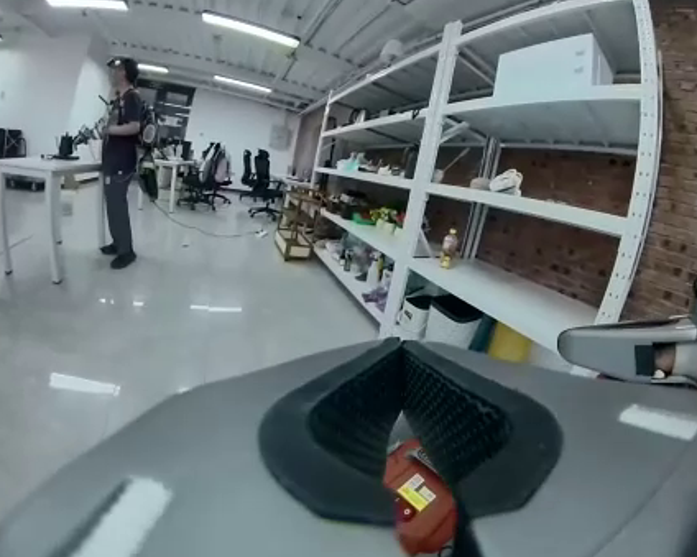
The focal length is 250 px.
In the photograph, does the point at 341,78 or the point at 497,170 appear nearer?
the point at 497,170

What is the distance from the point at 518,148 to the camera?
1.173 meters

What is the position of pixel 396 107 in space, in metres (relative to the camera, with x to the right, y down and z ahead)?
(0.463, -1.794, 2.173)

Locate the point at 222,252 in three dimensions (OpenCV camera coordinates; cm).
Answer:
(-129.9, -23.1, 250.6)

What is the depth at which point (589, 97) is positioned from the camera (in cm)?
40.9

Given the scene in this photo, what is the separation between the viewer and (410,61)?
117.2 cm

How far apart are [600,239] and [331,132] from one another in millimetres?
2504

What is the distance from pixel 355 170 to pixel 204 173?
320.8cm

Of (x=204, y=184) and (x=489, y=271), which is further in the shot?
(x=204, y=184)

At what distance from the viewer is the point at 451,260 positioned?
1168 mm

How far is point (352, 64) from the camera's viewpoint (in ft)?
10.270

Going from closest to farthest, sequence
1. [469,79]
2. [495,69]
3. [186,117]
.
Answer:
1. [495,69]
2. [469,79]
3. [186,117]

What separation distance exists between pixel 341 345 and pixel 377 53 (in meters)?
3.736

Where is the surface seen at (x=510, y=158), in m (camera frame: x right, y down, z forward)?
(1.028, -0.742, 1.237)

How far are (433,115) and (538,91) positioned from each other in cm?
57.0

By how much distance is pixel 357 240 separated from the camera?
8.459 ft

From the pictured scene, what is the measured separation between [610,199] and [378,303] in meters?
1.474

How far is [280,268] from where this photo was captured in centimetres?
243.3

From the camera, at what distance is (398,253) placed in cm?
136.0

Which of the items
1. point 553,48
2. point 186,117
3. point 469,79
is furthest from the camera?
point 186,117

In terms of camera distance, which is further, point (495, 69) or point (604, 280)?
point (495, 69)

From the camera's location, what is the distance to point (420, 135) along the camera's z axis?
5.317 feet

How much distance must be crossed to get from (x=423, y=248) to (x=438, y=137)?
0.632m
